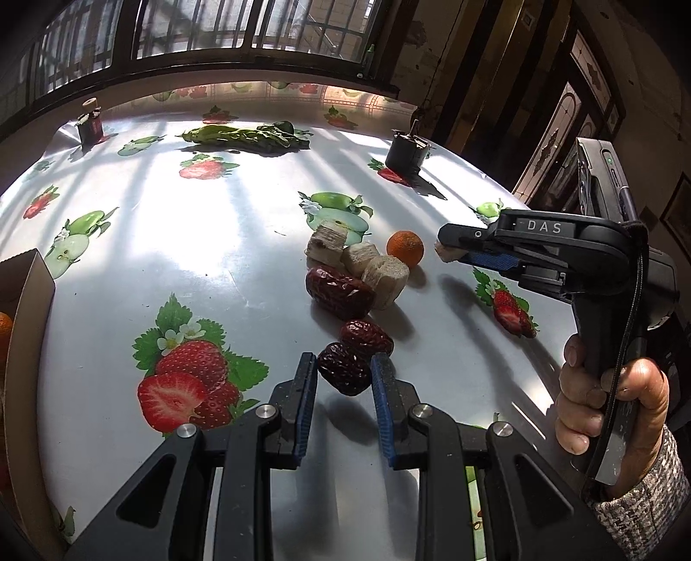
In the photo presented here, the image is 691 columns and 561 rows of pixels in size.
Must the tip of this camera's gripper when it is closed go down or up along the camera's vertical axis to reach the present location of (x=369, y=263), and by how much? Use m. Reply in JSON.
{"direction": "up", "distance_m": 0.053}

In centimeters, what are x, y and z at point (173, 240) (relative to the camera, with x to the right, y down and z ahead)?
(-13.4, -4.0, 17.5)

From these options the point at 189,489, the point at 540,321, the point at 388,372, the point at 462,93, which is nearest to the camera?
the point at 189,489

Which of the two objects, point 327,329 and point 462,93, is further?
point 462,93

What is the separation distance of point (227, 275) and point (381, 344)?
0.110 meters

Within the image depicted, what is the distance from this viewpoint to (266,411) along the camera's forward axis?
0.076 m

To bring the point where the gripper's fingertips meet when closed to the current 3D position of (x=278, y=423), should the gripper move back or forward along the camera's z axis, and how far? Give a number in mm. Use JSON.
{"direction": "back", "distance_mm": 57}

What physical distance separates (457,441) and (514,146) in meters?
1.697

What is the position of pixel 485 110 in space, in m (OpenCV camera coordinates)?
(0.685, -0.880, 0.935)

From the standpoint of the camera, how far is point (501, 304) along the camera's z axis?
0.738ft

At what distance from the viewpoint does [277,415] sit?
0.243ft

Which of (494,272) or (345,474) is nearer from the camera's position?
(345,474)

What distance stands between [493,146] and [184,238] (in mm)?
1523

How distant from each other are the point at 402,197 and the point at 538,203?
10.551 ft

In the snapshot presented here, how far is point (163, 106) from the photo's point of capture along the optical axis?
364 mm

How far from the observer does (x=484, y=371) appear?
0.169 metres

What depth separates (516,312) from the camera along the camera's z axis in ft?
0.734

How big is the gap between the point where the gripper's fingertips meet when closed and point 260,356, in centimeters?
4.7

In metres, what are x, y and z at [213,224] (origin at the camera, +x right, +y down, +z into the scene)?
(-0.109, -0.056, 0.198)

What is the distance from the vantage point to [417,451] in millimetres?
63

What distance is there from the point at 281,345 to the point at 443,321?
0.120 metres

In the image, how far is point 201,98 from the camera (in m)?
0.391

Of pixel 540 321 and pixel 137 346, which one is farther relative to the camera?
pixel 540 321

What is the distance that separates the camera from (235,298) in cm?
15.8

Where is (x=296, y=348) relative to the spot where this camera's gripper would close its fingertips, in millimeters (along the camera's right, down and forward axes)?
(-27, -2, 17)

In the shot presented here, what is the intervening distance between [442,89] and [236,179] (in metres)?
1.412

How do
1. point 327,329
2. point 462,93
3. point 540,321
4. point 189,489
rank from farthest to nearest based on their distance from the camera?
point 462,93 > point 540,321 > point 327,329 > point 189,489
